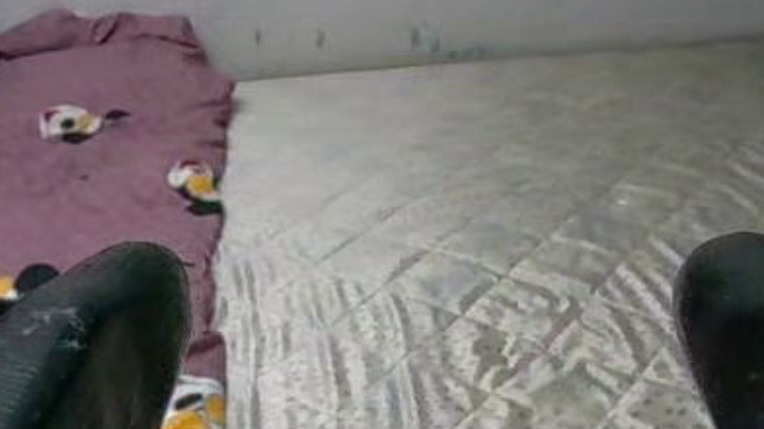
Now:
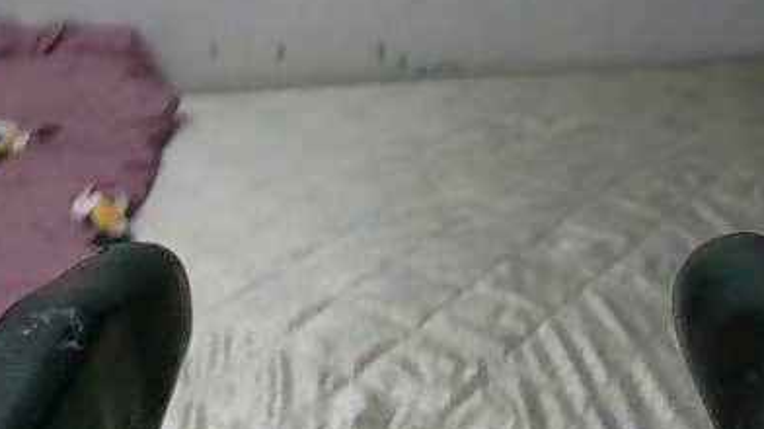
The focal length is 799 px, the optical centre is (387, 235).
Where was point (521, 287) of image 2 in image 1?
[592, 236]
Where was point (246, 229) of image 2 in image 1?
[327, 195]
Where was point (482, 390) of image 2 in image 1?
[578, 320]
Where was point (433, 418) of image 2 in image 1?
[539, 344]
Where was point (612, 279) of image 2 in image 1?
[672, 228]
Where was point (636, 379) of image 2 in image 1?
hidden
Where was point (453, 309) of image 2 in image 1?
[536, 255]
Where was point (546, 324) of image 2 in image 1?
[623, 265]
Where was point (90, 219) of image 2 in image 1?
[185, 190]
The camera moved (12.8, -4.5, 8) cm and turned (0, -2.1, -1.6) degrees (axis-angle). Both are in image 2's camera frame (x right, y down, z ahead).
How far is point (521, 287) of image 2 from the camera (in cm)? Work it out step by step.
Match in image 1: (592, 236)
Lens distortion: small
With the camera's turn undone = (592, 236) rotated by (0, 2.1, 1.6) degrees = (623, 242)
Disparity in x = 623 − 521 = 102 px
Pixels from centre = 623 − 387 = 236 px
Depth = (focal length × move right − pixels from centre × move ahead) / disparity = (799 × 12.8 − 236 × 8) / 102 = (10227.2 − 1888) / 102 = 8339.2 / 102 = 81.8 cm
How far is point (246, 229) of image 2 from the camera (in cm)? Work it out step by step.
Match in image 1: (327, 195)
Lens distortion: small
With the camera's turn undone = (327, 195) rotated by (0, 2.1, 1.6) degrees = (358, 194)
Disparity in x = 358 − 246 = 112 px
Pixels from centre = 358 − 387 = -29 px
Depth = (focal length × move right − pixels from centre × move ahead) / disparity = (799 × 12.8 − (-29) × 8) / 112 = (10227.2 − (-232)) / 112 = 10459.2 / 112 = 93.4 cm
